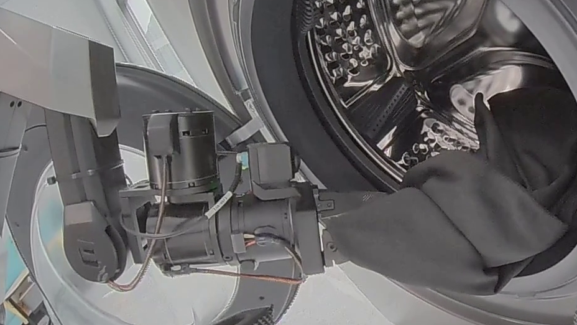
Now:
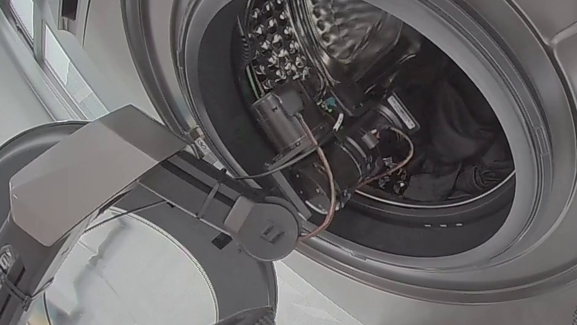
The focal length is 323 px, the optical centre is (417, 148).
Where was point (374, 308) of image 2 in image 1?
[399, 305]
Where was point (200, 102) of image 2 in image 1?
[251, 62]
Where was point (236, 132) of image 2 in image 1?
[287, 100]
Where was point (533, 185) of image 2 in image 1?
out of view
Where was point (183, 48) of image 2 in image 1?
out of view
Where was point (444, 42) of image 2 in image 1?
[541, 27]
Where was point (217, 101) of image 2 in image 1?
[271, 64]
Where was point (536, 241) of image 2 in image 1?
out of view
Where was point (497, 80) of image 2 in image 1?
out of view
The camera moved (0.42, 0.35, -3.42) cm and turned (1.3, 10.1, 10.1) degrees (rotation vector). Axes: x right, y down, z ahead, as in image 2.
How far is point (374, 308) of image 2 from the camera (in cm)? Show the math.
Same point in image 1: (399, 305)
Lens distortion: too large to triangulate
Depth by eye ~ 51.2 cm
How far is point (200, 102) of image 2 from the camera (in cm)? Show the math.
Same point in image 1: (251, 62)
Lens distortion: too large to triangulate
Depth by eye ~ 26.3 cm
